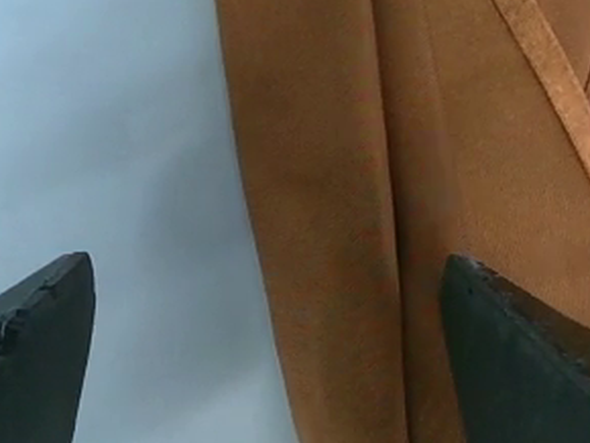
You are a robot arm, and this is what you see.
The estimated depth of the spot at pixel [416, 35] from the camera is 185 mm.
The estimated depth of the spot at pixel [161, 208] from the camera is 181 mm.
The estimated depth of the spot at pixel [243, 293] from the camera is 190 mm.
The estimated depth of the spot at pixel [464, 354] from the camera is 137 mm.
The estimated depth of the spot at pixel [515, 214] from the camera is 204 mm.
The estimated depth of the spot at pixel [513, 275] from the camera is 206 mm.
